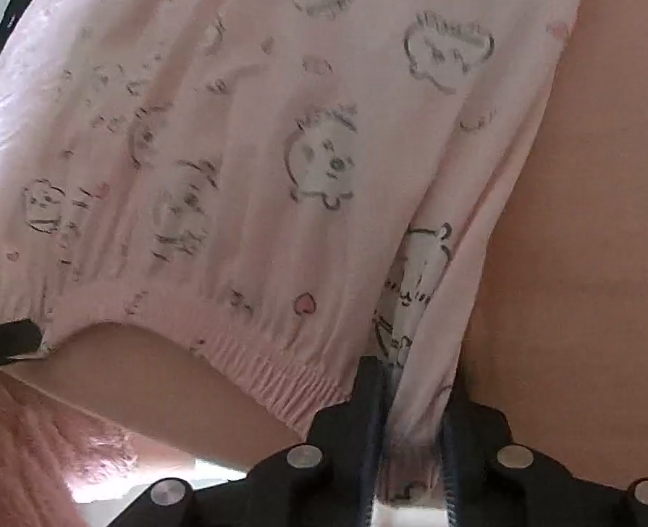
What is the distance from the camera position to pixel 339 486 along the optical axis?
75mm

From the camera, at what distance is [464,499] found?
7.1cm

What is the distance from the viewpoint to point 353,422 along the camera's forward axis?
9.3 cm

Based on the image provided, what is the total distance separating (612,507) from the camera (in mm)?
58

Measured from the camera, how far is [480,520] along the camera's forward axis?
2.59 inches

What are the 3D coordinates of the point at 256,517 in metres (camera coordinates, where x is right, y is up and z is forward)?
(-0.013, -0.041, 0.064)

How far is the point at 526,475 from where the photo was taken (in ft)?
0.221

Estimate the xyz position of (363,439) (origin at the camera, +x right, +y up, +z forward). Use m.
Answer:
(0.007, -0.036, 0.087)

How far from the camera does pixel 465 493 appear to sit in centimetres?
7.2

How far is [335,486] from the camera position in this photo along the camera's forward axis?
7.6cm

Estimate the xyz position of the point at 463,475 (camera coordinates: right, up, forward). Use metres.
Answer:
(0.025, -0.042, 0.077)

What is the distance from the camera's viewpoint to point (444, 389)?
105mm
